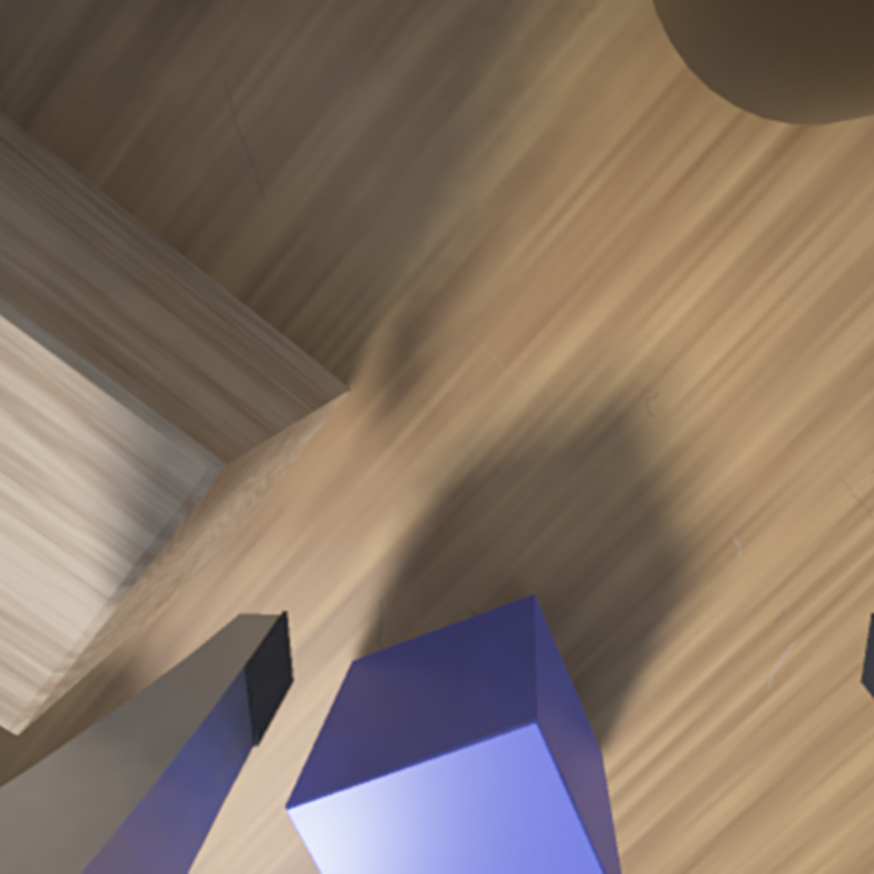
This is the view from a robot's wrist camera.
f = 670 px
Input: Find the gripper-frame vertical offset from the pointing axis to the cube at (459, 759). Reply in plain English.
Output: That's 1.2 centimetres down, gripper frame.
Input: Distance, please: fingertips to the point at (699, 306). Reply in plain English.
Output: Close to 6.8 centimetres.
Input: Which direction along each gripper axis, and how far, to get the fingertips on the point at (474, 341)? Reply in plain English.
Output: Head 1.9 centimetres left, 4.7 centimetres up and 3.3 centimetres forward.
Input: To center the gripper on the cube at (459, 759), go left or right? Reply in plain English.
Output: Confirmed: left.
Input: I need the approach-axis distance from the fingertips to the point at (580, 589). Reply in plain English.
Output: 3.1 centimetres from the fingertips.
Input: Guess how far the cube at (459, 759) is from the lens. Reply in plain English.
Output: Looks like 10.4 centimetres.
